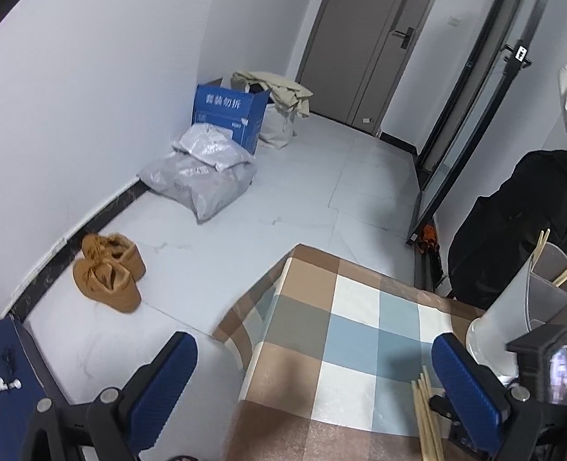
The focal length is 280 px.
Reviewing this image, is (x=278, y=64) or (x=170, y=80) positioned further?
(x=278, y=64)

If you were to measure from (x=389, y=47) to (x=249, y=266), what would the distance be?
1.91m

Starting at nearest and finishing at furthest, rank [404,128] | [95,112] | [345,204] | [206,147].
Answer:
[95,112], [206,147], [345,204], [404,128]

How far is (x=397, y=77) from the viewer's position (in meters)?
1.74

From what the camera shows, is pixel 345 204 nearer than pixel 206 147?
No

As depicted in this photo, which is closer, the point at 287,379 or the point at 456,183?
the point at 287,379

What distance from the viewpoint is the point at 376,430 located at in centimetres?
18.4

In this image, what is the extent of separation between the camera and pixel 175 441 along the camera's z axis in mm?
391

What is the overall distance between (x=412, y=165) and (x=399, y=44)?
96.5 centimetres

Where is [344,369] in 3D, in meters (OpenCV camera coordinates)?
(0.055, 0.128, 0.228)

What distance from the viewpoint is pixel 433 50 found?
1497mm

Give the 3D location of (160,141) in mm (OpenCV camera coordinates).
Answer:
(-450, -330, 896)

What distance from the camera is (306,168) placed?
1.32 m

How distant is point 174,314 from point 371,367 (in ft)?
1.71

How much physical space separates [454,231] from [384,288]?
30.01 inches

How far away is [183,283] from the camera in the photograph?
686mm

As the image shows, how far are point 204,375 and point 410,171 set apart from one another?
1756mm

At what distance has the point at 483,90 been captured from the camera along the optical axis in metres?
0.86

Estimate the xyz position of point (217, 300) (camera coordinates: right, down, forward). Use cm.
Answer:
(-17.0, 17.5, 67.6)

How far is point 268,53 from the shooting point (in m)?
1.43

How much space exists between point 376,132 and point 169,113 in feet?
5.49

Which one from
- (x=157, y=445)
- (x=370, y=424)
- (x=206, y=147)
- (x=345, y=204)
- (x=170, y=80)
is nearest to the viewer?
(x=370, y=424)

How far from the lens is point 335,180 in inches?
51.60
